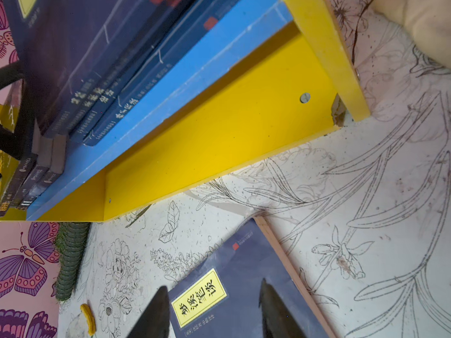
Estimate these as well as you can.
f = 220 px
(1) If the yellow label at pixel (196, 300) and the fanned navy book at pixel (76, 26) were slid sideways until both sat on one line of sight from the camera, which would be hidden behind the other, the fanned navy book at pixel (76, 26) or the yellow label at pixel (196, 300)?
Solution: The yellow label
(2) One statement says the fanned navy book at pixel (76, 26) is right of the image centre; another says it is left. Which should be rejected, the second or the first?
Solution: The first
(3) For a person standing where the camera is and facing the same way, which hand, left or right, is farther from the fanned navy book at pixel (76, 26)?
Solution: Right
(4) Suppose a cable pulls the fanned navy book at pixel (76, 26) and the yellow label at pixel (196, 300) toward the lens at the same speed. Does the yellow label at pixel (196, 300) arrive first?
Solution: No
(5) If pixel rows were numbered from the bottom of the photo upward, which of the yellow label at pixel (196, 300) or the fanned navy book at pixel (76, 26) would sit on a lower-numbered row?
Solution: The yellow label
